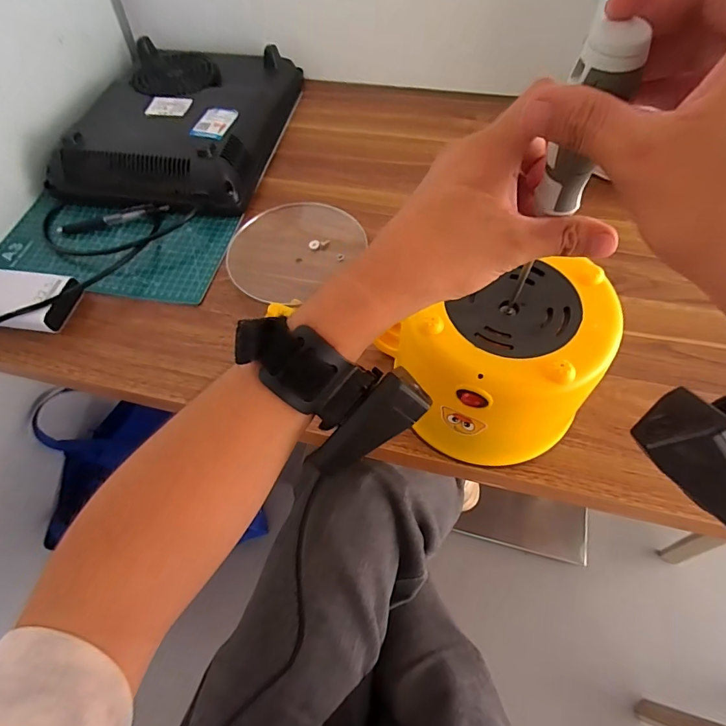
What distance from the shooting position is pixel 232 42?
750 millimetres

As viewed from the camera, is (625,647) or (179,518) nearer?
(179,518)

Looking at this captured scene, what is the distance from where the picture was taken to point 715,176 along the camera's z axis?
0.14 m

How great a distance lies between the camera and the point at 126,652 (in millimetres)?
205

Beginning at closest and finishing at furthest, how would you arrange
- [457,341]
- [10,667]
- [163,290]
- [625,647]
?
1. [10,667]
2. [457,341]
3. [163,290]
4. [625,647]

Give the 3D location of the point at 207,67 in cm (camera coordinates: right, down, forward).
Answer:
(-23.6, -44.6, 65.3)

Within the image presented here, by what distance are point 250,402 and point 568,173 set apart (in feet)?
0.61

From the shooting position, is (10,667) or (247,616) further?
(247,616)

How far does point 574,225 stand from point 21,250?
0.63 m

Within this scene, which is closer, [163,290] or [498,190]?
[498,190]

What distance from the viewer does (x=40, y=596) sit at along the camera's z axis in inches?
8.24

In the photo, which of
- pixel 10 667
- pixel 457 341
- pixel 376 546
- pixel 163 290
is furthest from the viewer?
pixel 163 290

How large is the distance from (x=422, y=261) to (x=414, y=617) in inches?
16.54

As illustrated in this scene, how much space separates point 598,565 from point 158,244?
1.07 meters

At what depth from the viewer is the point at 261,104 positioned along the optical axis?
63.5 centimetres

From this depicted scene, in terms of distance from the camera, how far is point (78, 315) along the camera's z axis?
0.49 meters

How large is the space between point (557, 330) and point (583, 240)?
98mm

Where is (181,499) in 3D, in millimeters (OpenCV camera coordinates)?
(-89, 67, 211)

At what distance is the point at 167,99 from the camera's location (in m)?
0.60

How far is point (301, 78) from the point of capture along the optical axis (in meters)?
0.71

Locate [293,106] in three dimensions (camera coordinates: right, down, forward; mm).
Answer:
(-109, -405, 684)

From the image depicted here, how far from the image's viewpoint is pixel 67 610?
0.669 ft

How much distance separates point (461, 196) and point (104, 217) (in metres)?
0.53
